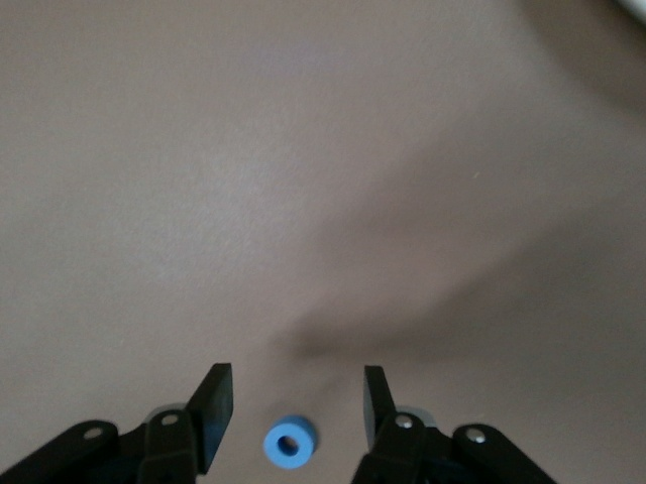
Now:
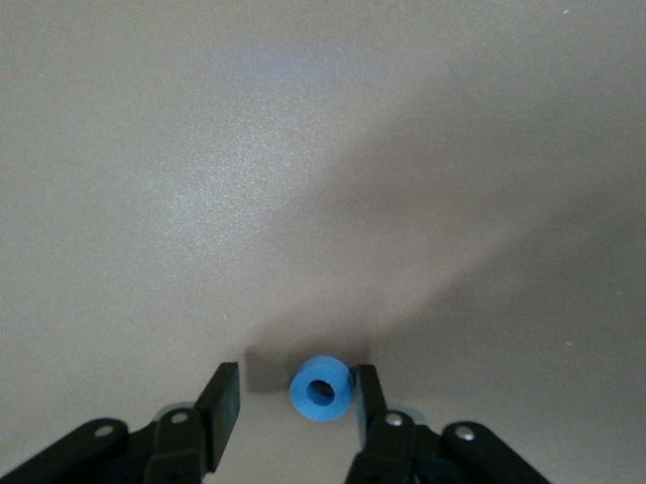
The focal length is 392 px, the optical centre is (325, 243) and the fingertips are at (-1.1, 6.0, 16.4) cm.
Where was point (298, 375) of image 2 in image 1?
[271, 431]
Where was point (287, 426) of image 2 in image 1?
[260, 470]
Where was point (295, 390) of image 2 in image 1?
[268, 443]
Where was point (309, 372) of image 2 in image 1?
[280, 429]
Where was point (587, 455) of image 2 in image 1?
out of view
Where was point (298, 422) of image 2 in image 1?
[269, 468]
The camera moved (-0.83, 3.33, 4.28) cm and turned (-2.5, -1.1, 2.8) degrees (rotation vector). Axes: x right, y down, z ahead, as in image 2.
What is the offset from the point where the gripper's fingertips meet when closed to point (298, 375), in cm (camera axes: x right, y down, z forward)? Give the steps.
Same point in image 1: (271, 431)
Lens distortion: small
Corrected for the turn = (271, 431) rotated by (2.5, 1.1, -2.8) degrees = (288, 412)
Parallax in y = 412 - 375 = 37 px
Pixels from centre = 412 - 243 = 169 px
Depth = (focal length · move down - pixels from centre · move ahead) / parallax = (392 · 3.33 - 169 · 4.28) / 37 = (1305.36 - 723.32) / 37 = 582.04 / 37 = 15.7 cm
Right of the camera = (x - centre x) · depth / focal length = (298 - 325) · 15.7 / 392 = -1.1 cm
Down from the camera = (y - centre y) · depth / focal length = (375 - 243) · 15.7 / 392 = 5.3 cm
From the fingertips = (right, down, depth) - fingertips = (-1.1, 5.3, 15.7) - (-1.1, 6.0, 16.4) = (0.0, -0.7, -0.7) cm
Between the fingers? yes
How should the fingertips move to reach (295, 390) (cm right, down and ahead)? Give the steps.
Same point in image 1: (268, 443)
Lens distortion: small
Corrected for the turn = (268, 443) rotated by (2.5, 1.1, -2.8) degrees = (286, 424)
Parallax in y = 424 - 390 = 34 px
Pixels from centre = 424 - 243 = 181 px
Depth = (focal length · move down - pixels from centre · move ahead) / parallax = (392 · 3.33 - 181 · 4.28) / 34 = (1305.36 - 774.68) / 34 = 530.68 / 34 = 15.6 cm
Right of the camera = (x - centre x) · depth / focal length = (295 - 325) · 15.6 / 392 = -1.2 cm
Down from the camera = (y - centre y) · depth / focal length = (390 - 243) · 15.6 / 392 = 5.8 cm
From the fingertips = (right, down, depth) - fingertips = (-1.2, 5.8, 15.6) - (-1.1, 6.0, 16.4) = (-0.1, -0.2, -0.8) cm
Between the fingers? yes
